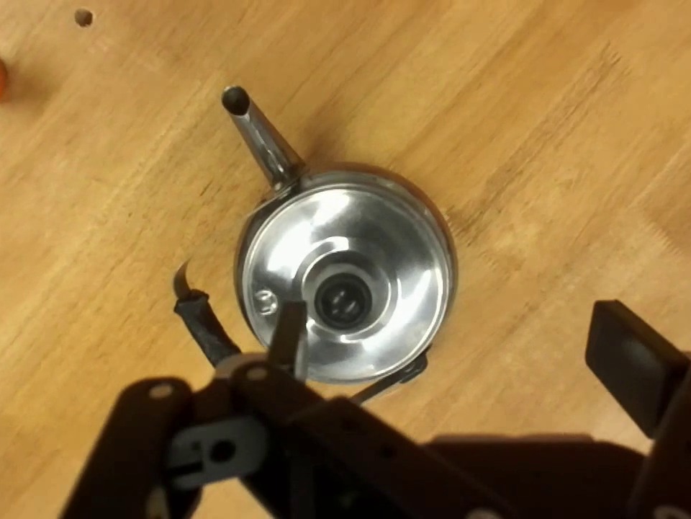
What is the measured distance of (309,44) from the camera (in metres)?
0.293

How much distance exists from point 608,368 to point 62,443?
333 mm

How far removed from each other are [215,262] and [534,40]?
0.726 ft

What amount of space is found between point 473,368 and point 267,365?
0.239m

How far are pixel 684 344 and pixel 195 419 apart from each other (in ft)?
1.068

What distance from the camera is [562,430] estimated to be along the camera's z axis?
33.7cm

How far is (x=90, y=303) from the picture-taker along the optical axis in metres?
0.323

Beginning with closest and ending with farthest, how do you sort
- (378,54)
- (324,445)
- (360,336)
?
(324,445), (360,336), (378,54)

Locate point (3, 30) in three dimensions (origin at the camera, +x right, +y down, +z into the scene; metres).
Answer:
(-0.186, -0.124, 0.293)

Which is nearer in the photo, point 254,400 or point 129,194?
point 254,400

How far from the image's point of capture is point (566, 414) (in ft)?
1.099

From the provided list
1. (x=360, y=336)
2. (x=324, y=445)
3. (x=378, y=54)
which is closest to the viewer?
(x=324, y=445)

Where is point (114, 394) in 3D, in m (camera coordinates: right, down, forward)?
(-0.145, 0.085, 0.335)

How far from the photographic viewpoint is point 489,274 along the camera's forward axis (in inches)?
12.49

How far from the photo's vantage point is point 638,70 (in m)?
0.293

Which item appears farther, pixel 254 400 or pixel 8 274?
pixel 8 274

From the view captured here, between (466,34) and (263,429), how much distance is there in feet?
0.843

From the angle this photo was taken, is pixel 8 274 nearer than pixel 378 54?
No

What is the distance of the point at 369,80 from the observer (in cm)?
29.6

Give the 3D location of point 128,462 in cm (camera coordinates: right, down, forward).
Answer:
(-3.5, 3.3, 8.7)

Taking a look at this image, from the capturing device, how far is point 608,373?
0.486 ft

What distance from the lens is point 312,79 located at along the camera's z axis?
0.972ft

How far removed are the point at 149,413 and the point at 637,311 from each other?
310 millimetres
